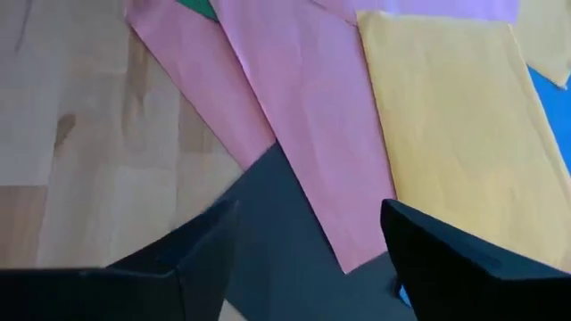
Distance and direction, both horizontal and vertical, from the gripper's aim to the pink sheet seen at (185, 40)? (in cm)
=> left: 10.1 / up: 6.7
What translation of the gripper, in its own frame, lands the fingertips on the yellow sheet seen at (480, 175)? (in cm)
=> right: 18.2 / down: 5.7 / forward: 16.8
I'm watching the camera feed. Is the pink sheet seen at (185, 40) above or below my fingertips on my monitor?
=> Above.
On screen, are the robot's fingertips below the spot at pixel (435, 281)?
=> Nope.
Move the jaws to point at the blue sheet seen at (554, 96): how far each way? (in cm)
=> right: 31.7 / up: 0.7
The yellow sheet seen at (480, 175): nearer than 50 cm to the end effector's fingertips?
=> Yep.
